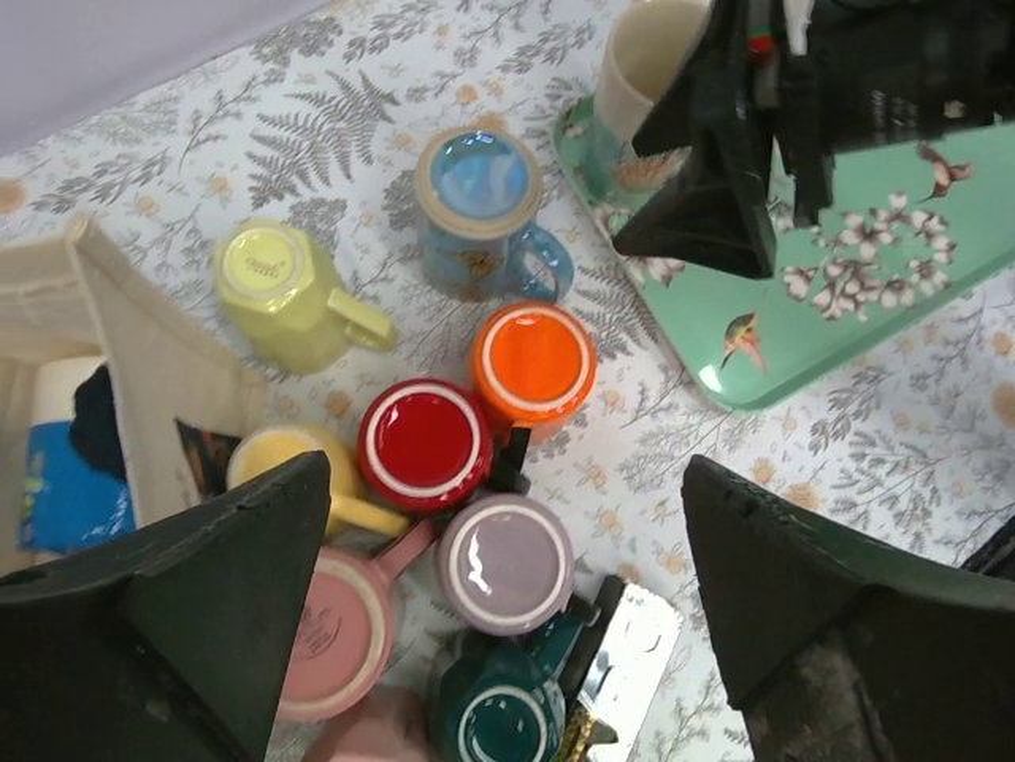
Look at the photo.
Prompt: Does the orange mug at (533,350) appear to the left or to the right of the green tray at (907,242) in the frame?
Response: Left

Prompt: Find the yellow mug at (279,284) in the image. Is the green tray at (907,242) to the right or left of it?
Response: Right

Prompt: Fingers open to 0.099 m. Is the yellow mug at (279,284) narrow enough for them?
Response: Yes

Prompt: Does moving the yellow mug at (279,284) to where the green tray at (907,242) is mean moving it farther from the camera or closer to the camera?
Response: Farther

